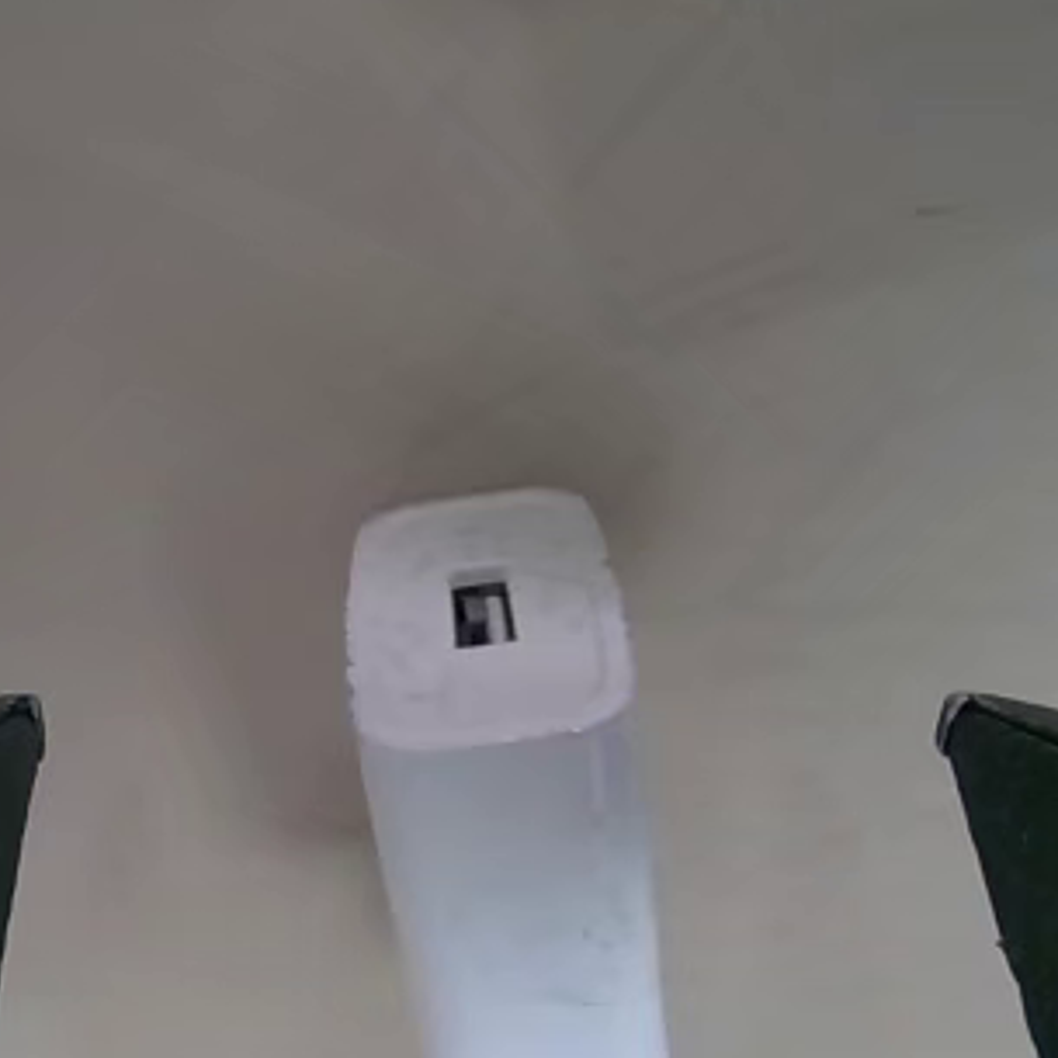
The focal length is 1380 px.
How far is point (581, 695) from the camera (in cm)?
11.0
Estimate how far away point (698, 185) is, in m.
0.116
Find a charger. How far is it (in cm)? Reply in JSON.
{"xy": [508, 796], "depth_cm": 11.2}
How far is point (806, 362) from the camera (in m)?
0.126
